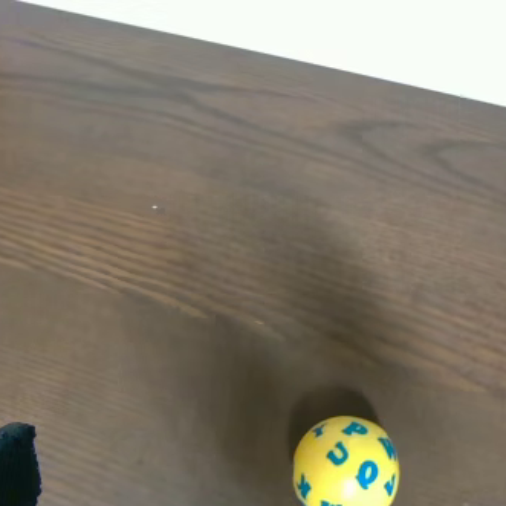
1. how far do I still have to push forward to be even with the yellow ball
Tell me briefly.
The yellow ball: 13.4 cm.
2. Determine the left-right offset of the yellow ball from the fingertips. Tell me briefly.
For the yellow ball: 4.6 cm right.
